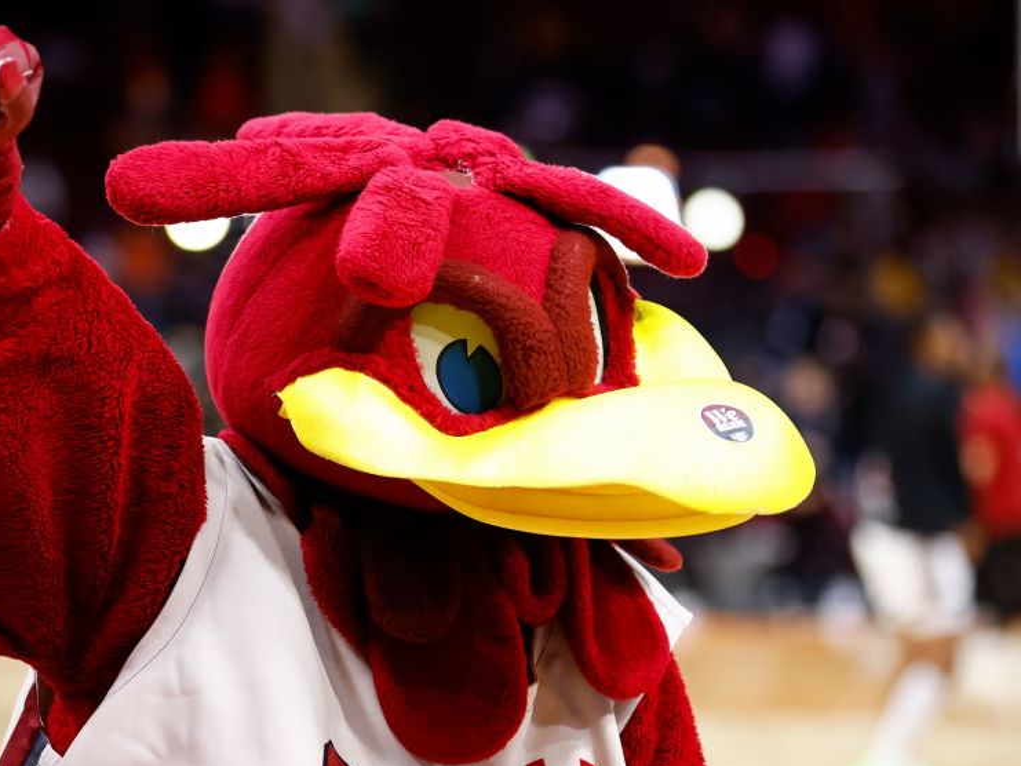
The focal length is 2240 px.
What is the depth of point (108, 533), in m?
2.007
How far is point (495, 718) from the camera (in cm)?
208.9
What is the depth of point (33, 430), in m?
1.928
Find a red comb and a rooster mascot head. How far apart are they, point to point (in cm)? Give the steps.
Red comb: at (352, 167), depth ≈ 206.0 cm
Rooster mascot head: at (466, 400), depth ≈ 203.2 cm
Difference across the image ≈ 23.8 cm
Depth difference = 206.0 - 203.2 = 2.8 cm
Straight-line distance = sqrt(difference across the image^2 + depth difference^2) = sqrt(23.8^2 + 2.8^2) = 24.0 cm
